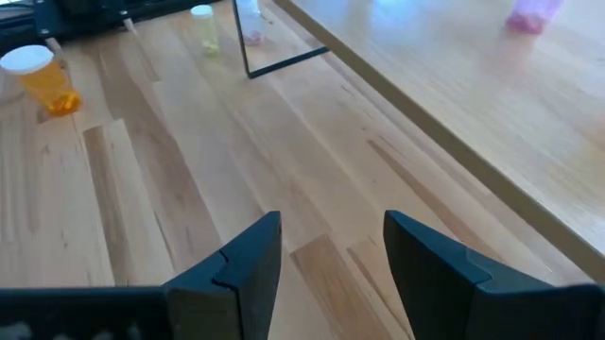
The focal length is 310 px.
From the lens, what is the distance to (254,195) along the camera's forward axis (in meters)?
0.29

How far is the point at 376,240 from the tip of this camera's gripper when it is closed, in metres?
0.17

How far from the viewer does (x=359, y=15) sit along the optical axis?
8.16 inches

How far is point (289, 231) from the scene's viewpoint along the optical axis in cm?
27.0

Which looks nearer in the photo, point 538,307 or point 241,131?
point 538,307

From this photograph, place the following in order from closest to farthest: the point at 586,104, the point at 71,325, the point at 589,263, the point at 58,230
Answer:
1. the point at 71,325
2. the point at 589,263
3. the point at 586,104
4. the point at 58,230

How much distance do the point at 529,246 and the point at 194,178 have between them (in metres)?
0.31

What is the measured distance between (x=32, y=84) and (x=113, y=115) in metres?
0.08

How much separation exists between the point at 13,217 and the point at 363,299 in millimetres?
320

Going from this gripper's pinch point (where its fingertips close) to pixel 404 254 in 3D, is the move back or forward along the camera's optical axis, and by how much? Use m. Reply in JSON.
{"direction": "back", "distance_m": 0.022}

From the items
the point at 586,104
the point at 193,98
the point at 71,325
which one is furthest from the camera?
the point at 193,98

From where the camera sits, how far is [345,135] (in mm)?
340

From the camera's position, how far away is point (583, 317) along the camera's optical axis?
3.7 cm

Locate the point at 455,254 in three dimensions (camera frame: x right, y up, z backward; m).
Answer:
(0.034, -0.019, -0.070)

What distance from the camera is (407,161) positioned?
318mm

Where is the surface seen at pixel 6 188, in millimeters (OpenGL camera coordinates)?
(-294, -17, -296)

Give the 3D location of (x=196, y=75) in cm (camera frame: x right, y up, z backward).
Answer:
(-14.7, 12.8, -40.4)

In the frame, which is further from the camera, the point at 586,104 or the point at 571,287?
the point at 586,104

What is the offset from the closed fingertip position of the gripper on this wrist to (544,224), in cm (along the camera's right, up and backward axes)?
(8.3, -0.3, -1.0)

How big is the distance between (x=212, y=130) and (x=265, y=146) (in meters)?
0.07

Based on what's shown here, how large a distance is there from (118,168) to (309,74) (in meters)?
0.25

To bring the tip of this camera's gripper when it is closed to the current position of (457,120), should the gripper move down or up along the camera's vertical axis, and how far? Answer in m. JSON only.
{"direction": "up", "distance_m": 0.043}

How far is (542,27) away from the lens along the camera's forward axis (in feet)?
0.64

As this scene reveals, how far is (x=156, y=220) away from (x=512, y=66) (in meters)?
0.29

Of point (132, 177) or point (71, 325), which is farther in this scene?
point (132, 177)

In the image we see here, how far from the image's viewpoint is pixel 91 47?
17.45 inches

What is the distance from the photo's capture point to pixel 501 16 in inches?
8.19
